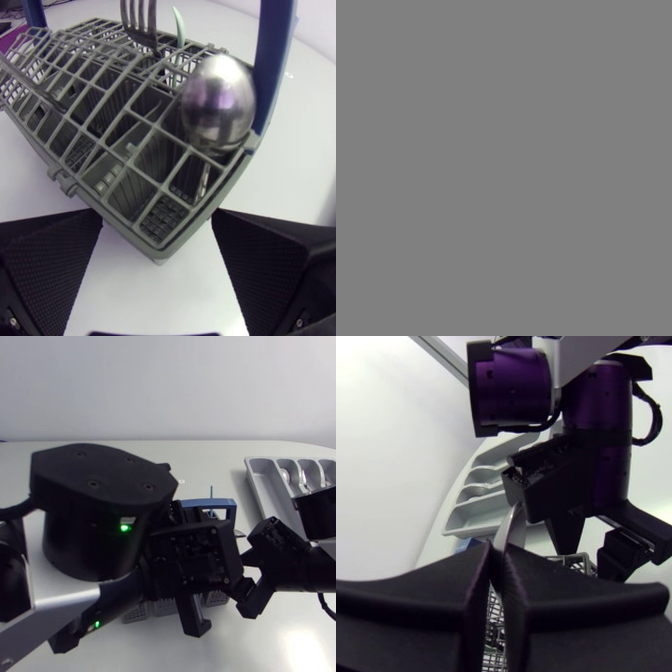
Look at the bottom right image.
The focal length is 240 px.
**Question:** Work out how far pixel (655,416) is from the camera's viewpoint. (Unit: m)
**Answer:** Around 0.176 meters

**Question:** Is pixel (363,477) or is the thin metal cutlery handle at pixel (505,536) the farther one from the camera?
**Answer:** Pixel (363,477)

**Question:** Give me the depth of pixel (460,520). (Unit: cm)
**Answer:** Around 65.5 centimeters

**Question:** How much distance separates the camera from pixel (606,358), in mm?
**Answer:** Around 133 millimeters

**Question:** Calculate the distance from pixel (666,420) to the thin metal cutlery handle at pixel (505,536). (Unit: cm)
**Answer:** Around 42.6 centimeters

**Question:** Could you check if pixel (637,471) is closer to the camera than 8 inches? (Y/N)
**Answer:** N

